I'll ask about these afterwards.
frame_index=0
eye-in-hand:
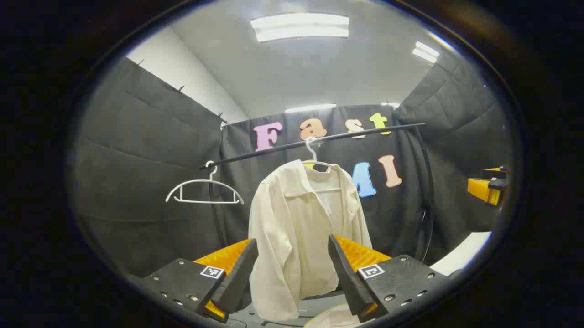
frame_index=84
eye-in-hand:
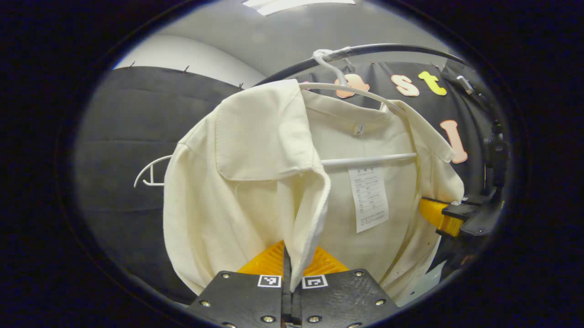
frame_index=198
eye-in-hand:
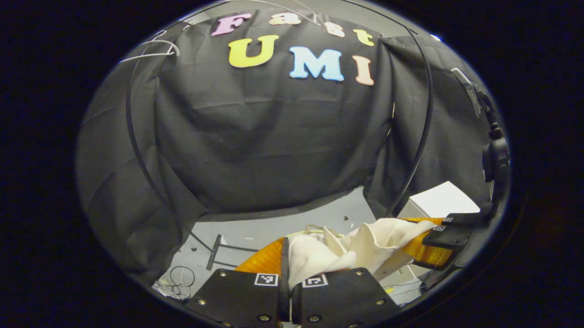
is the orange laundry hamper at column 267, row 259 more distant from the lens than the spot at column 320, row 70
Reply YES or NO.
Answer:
NO
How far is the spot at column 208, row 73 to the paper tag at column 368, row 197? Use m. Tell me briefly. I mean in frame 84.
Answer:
Around 1.83 m, point to point.
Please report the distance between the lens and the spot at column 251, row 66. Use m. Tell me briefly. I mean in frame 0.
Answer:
The camera is 1.75 m from the spot at column 251, row 66.
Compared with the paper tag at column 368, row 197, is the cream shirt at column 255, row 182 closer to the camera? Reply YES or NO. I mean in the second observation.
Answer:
YES
